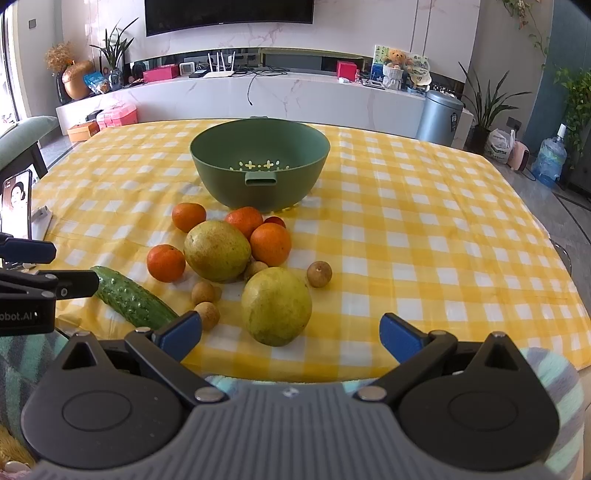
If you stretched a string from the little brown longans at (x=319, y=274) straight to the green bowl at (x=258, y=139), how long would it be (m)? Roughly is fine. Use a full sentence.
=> The segment joining the little brown longans at (x=319, y=274) and the green bowl at (x=258, y=139) has a length of 0.28 m.
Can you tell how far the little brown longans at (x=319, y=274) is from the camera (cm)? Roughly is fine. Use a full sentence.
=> From the viewpoint of this photo, the little brown longans at (x=319, y=274) is 28 cm away.
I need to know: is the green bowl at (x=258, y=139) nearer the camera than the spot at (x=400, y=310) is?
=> no
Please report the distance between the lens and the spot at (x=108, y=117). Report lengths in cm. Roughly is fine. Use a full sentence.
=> The distance from the camera to the spot at (x=108, y=117) is 152 cm.
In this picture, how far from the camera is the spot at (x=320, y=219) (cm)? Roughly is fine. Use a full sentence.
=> Relative to the camera, the spot at (x=320, y=219) sits at a depth of 37 cm.
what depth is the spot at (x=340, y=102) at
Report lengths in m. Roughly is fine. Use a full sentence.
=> From the lens, the spot at (x=340, y=102) is about 1.59 m away.
